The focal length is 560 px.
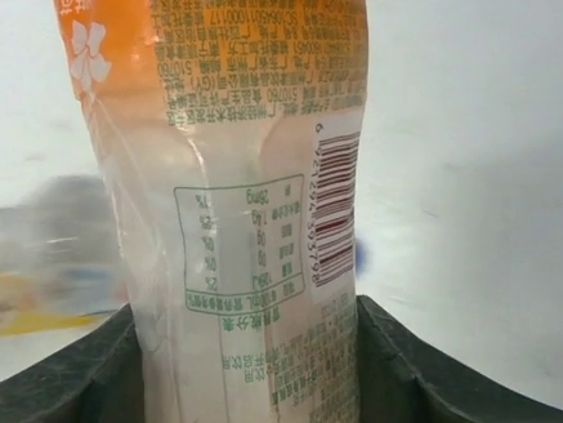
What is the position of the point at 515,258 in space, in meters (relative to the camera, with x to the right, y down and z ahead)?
(0.136, 0.028, 0.327)

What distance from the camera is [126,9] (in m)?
0.088

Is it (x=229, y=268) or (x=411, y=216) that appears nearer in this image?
(x=229, y=268)

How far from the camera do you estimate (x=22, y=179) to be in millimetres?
489

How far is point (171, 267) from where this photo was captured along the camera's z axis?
9.6 centimetres

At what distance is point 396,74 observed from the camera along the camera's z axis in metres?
0.366

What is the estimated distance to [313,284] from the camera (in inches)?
4.10

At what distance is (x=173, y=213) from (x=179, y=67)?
24 mm

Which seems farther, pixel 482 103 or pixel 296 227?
pixel 482 103

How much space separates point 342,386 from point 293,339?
0.066ft

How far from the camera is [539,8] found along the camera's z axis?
0.336m

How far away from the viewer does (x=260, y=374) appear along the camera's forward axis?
0.096 m

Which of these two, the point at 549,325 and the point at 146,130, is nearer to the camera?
the point at 146,130

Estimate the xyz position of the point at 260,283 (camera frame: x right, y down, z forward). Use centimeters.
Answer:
(-0.4, 1.2, 9.5)

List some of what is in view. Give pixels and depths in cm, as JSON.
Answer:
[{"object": "orange bottle", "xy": [229, 114], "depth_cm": 8.9}]

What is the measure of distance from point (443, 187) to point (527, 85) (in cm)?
7.6

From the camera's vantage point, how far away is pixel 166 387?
10.2 cm

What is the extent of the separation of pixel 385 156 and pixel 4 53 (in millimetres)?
373
